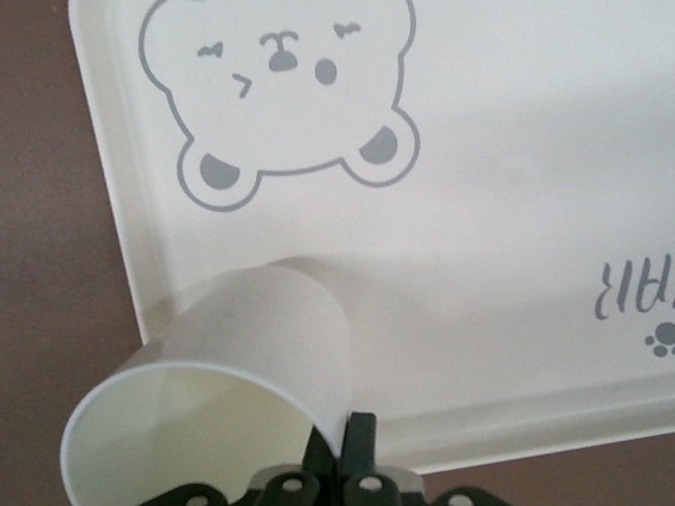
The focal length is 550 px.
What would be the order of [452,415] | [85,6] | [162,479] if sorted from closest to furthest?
[162,479] → [85,6] → [452,415]

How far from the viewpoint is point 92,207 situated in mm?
221

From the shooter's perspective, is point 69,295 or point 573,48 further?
point 69,295

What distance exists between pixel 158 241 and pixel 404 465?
0.442 ft

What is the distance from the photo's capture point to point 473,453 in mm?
222

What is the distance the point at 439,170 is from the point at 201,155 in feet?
0.30

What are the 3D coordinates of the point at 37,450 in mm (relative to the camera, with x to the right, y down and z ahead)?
(-126, 83, 237)

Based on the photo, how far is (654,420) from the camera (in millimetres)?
219

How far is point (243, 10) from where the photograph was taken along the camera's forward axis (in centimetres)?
20.5

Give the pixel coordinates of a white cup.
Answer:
(227, 371)

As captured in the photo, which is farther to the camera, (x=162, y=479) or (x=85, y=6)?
(x=85, y=6)

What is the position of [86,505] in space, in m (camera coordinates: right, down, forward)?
(-0.065, 0.066, 0.146)

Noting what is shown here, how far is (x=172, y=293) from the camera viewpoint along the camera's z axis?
0.22 metres

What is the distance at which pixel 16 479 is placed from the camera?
23.9 cm

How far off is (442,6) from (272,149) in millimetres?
84

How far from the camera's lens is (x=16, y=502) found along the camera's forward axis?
24.1 centimetres

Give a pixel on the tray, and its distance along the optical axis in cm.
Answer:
(598, 99), 20.5 cm

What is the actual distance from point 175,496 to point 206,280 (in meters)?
0.11

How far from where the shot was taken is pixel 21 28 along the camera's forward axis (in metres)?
0.21
